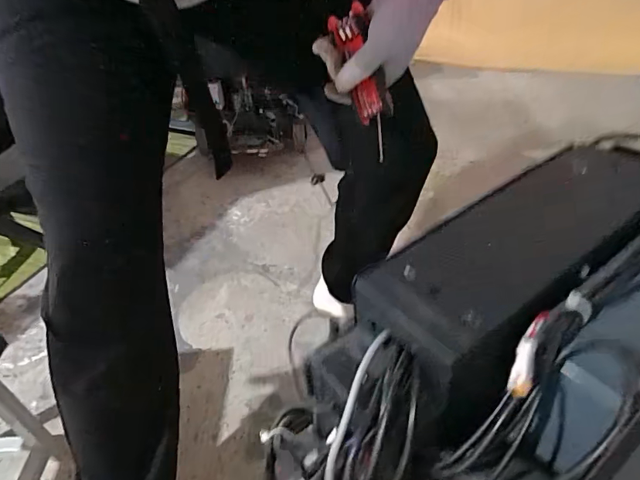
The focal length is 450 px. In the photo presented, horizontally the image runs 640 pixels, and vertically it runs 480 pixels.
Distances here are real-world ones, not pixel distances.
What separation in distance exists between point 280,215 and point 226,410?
0.633 metres

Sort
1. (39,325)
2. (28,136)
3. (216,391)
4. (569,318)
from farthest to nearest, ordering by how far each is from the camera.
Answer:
(39,325) > (216,391) > (28,136) > (569,318)

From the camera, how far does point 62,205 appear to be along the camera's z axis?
20.61 inches

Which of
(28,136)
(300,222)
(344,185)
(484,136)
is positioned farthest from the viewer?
(484,136)

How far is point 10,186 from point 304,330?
1041 millimetres

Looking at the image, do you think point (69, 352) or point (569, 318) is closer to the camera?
point (569, 318)

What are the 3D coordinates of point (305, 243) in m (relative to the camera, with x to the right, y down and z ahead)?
(-0.041, 0.009, 1.280)

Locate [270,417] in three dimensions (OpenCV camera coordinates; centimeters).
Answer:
(-9.5, 33.6, 85.3)

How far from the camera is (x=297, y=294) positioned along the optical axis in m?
1.086

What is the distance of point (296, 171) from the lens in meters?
1.425

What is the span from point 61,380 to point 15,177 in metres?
1.115

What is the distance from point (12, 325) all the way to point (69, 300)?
0.725 meters

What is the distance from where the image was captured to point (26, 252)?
4.364ft

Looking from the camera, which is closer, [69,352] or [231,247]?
[69,352]

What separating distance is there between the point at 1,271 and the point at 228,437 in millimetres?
884

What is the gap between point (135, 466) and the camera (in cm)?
59.0

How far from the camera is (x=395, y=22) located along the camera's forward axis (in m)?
0.426

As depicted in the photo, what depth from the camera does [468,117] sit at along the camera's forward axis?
1.959 meters

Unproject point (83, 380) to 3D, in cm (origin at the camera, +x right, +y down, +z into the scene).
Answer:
(-28.5, 17.0, 53.8)

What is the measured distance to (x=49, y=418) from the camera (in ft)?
2.740

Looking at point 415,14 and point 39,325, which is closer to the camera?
point 415,14

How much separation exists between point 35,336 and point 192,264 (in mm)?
395

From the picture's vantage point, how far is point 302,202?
137.0 centimetres
